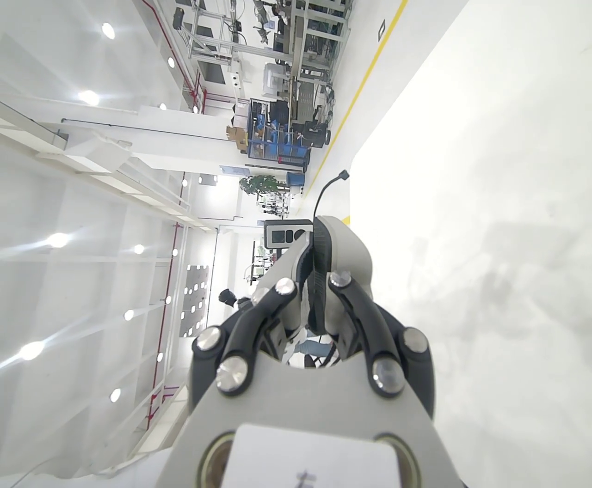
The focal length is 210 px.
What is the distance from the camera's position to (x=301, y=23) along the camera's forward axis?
111.54 inches

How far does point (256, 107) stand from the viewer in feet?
13.20

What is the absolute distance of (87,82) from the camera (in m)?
3.56

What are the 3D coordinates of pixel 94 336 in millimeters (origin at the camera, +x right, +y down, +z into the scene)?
(-4167, 2046, 3908)

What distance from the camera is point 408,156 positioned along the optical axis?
0.38 meters

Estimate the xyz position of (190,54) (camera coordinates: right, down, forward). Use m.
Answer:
(-1.953, -2.759, 3.266)

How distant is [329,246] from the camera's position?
0.10 meters

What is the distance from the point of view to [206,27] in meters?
3.30

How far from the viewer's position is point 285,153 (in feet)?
14.44

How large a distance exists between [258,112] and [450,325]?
463.1 centimetres

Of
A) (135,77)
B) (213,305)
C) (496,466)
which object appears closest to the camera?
(496,466)

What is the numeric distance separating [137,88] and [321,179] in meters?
4.59

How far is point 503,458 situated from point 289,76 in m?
4.18

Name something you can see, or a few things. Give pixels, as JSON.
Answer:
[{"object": "thin black zip tie", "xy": [324, 191]}]

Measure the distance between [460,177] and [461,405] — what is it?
273 millimetres

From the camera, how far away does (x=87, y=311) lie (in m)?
3.84

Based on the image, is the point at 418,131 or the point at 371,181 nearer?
the point at 418,131

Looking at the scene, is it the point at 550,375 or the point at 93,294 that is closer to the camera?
the point at 550,375
